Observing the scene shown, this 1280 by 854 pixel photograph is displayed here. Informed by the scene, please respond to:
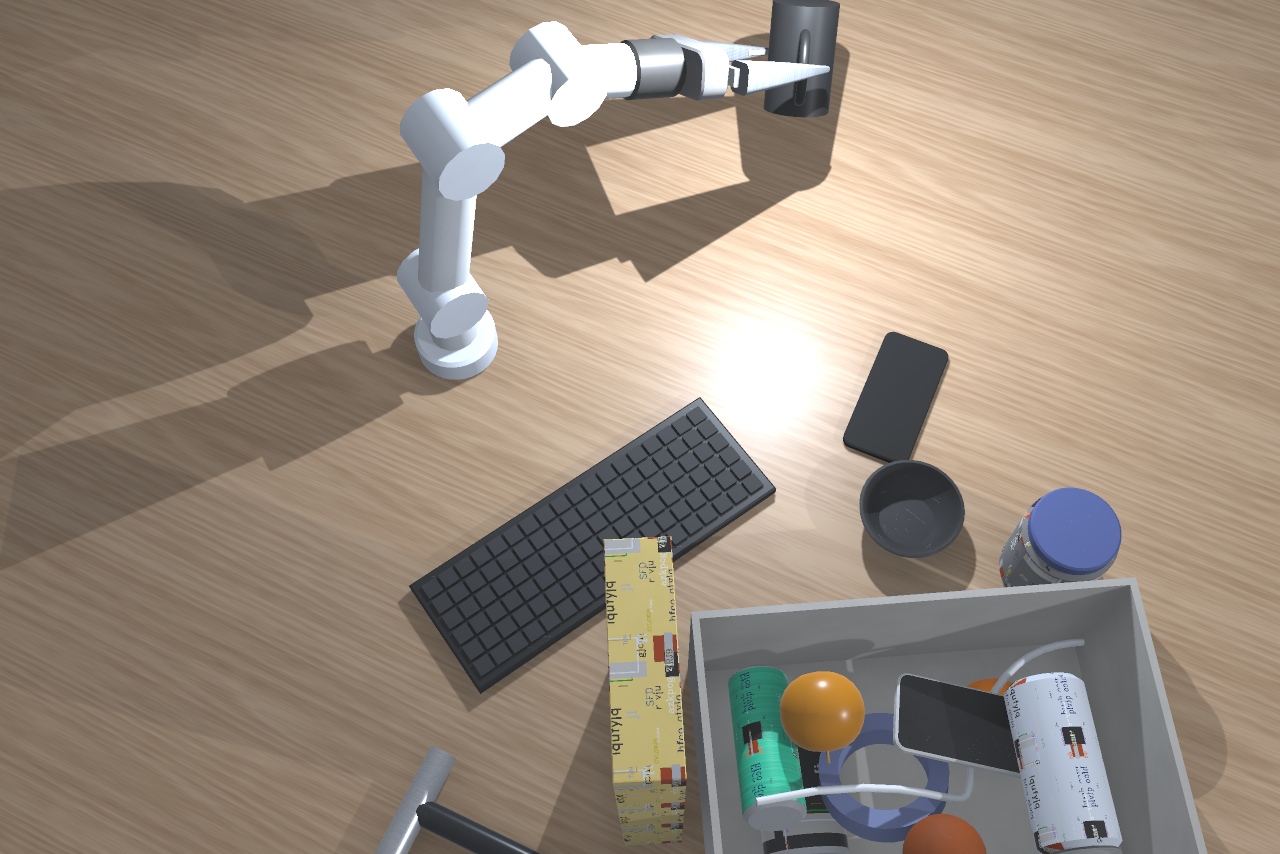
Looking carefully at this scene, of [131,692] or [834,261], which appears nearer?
[131,692]

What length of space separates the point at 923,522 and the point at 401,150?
743mm

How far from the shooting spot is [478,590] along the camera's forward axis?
1.263m

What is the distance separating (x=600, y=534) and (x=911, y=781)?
1.236 ft

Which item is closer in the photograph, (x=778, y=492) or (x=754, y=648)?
(x=754, y=648)

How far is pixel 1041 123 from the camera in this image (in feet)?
4.991

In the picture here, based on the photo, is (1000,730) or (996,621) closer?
(1000,730)

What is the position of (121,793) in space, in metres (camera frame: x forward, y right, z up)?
(1.196, -0.483, -0.341)

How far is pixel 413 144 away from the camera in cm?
111.8

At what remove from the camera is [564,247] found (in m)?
1.456

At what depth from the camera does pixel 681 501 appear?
1.298 m

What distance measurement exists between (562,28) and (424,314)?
30.5 centimetres

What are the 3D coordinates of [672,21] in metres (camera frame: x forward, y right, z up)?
(1.601, 0.040, 0.505)

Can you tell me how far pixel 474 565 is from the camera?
127.4 centimetres

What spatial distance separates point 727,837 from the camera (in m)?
1.167

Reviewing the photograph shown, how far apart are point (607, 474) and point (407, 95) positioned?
22.41 inches

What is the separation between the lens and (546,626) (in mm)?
1242
